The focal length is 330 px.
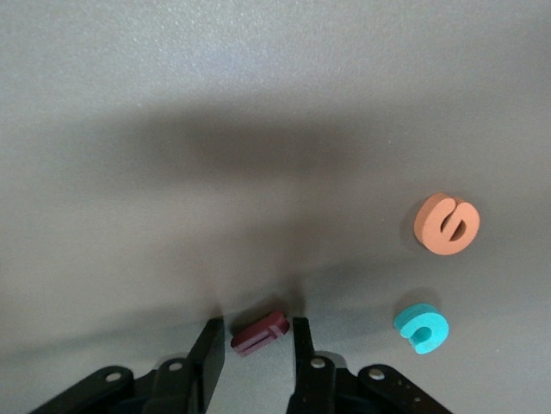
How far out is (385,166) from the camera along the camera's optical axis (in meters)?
0.14

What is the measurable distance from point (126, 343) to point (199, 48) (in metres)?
0.13

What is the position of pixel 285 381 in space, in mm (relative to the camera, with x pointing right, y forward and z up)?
(4, 170, -87)

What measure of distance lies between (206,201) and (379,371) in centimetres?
8.7

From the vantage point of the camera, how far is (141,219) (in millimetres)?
133

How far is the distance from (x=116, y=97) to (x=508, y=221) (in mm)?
171

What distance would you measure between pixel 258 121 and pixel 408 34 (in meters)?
0.06

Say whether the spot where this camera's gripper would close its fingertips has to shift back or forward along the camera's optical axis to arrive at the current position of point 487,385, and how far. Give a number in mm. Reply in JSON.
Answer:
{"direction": "forward", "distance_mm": 22}

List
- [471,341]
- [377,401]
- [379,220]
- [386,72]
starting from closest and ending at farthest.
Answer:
1. [377,401]
2. [386,72]
3. [379,220]
4. [471,341]

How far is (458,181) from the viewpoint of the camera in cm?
14.1

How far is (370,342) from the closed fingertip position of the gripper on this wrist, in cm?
5.7

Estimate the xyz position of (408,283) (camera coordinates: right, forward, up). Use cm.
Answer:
(6.1, 15.7, -3.4)

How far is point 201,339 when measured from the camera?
139 mm

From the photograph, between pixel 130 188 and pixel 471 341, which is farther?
pixel 471 341

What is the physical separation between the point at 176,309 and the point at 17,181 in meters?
0.08

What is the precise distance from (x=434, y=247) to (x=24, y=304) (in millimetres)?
176

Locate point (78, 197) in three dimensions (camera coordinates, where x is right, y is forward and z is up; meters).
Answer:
(-0.077, 0.127, 0.005)

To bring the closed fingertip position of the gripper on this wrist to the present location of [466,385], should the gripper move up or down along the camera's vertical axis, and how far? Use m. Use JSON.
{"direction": "down", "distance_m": 0.036}

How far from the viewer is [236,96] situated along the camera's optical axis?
0.12 metres

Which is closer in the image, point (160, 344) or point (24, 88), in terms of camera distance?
point (24, 88)

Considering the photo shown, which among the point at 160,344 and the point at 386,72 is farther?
the point at 160,344

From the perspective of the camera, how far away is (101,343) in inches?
5.93

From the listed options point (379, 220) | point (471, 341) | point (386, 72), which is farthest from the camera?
point (471, 341)

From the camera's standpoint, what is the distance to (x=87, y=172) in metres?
0.12

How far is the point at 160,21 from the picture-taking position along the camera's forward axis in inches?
4.35

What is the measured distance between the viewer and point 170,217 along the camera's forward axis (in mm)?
134

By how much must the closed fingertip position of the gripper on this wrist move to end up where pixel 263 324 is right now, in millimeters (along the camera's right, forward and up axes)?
(4, -16, 12)
